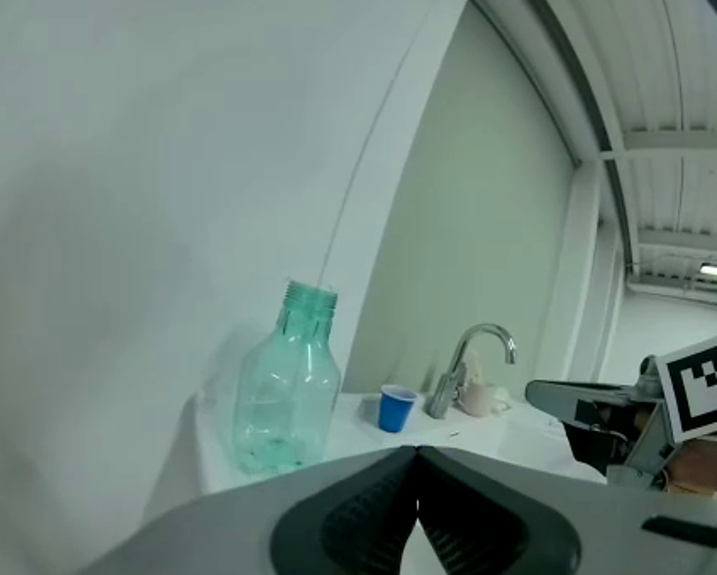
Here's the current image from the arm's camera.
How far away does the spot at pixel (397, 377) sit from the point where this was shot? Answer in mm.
724 millimeters or so.
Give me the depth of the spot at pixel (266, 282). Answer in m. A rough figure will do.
Roughly 0.40 meters from the viewpoint.
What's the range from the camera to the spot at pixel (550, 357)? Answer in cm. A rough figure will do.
138 centimeters from the camera.
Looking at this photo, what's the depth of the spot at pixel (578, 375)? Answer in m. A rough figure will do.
Close to 1.79 meters.
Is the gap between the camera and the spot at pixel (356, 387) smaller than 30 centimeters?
Nope.
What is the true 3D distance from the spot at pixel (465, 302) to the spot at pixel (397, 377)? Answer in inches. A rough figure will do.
I'd say 15 inches.
